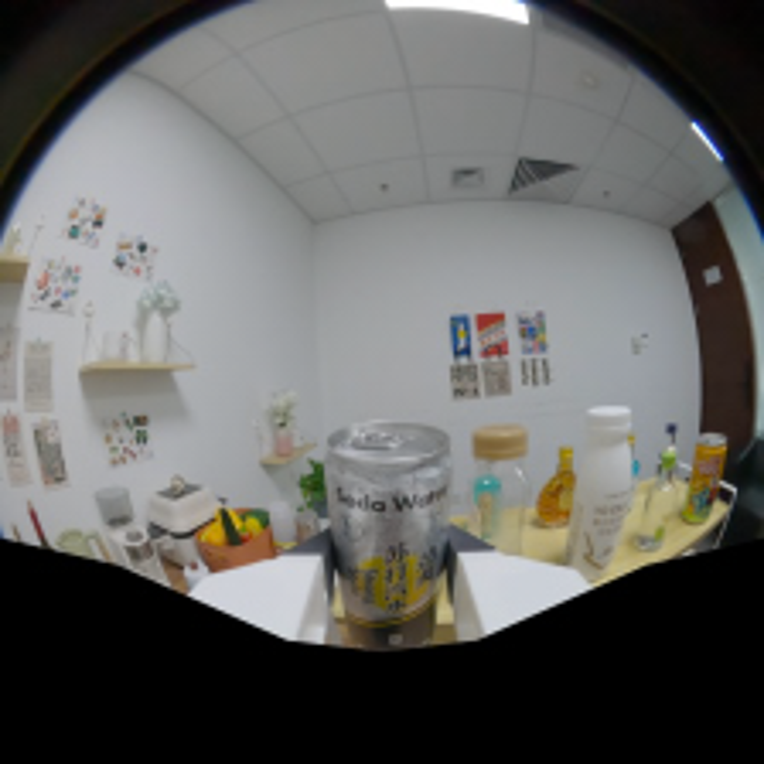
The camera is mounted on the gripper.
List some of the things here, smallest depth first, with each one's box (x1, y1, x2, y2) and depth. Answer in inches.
white bottle: [566, 406, 634, 583], 6.2 in
clear glass bottle: [471, 423, 532, 556], 7.0 in
clear glass bottle: [535, 447, 576, 529], 10.6 in
white rice cooker: [147, 478, 218, 566], 22.7 in
brown fruit basket: [194, 508, 276, 573], 24.7 in
white flower vase: [140, 310, 171, 365], 26.0 in
pink flower vase: [273, 426, 293, 457], 55.0 in

